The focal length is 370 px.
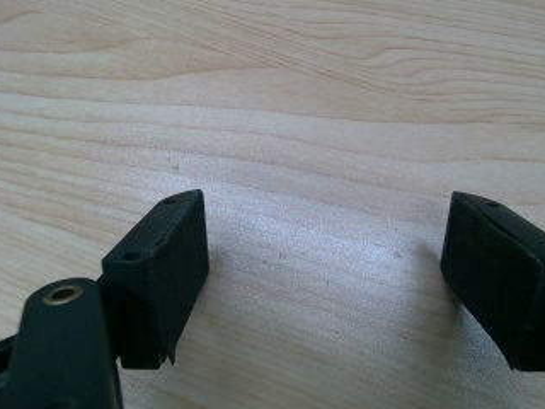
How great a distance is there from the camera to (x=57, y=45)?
154mm

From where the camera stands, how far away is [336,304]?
0.099 meters

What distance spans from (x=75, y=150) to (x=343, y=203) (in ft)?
0.297

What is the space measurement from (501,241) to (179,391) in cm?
8.0

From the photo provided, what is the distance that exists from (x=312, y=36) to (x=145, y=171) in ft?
0.284

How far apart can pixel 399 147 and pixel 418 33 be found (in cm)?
6.1

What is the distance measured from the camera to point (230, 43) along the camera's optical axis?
15.1 centimetres

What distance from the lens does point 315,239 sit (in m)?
0.108

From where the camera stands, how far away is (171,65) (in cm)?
14.6

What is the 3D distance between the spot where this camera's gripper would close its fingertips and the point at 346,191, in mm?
13

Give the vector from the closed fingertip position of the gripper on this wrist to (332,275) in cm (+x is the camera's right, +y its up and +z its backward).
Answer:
(0.1, -1.3, 0.9)

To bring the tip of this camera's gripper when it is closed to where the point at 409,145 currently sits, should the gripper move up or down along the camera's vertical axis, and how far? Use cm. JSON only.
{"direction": "up", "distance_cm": 2.6}

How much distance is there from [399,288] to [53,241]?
10.0 cm

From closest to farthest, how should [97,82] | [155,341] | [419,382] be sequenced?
[155,341] → [419,382] → [97,82]

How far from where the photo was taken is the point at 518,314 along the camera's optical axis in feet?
0.209

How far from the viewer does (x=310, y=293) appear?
0.100 m

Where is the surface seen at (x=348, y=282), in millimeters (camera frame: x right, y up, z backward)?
(21, -21, -101)

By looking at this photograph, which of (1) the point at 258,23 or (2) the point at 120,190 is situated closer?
(2) the point at 120,190

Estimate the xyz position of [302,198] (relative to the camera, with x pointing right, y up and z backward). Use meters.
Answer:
(0.009, 0.002, -0.115)

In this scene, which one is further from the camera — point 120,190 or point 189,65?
point 189,65

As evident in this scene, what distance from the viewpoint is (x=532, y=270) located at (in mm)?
60

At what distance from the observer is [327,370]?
9.1 cm

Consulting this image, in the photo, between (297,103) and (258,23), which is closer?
(297,103)

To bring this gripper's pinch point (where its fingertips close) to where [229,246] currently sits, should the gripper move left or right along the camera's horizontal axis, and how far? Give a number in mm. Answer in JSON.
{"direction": "left", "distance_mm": 28}

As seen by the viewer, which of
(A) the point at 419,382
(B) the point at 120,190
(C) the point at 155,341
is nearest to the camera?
(C) the point at 155,341

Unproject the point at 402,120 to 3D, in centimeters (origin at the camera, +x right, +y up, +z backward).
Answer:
(4.6, 3.0, -12.8)

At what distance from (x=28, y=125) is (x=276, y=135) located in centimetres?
8.7
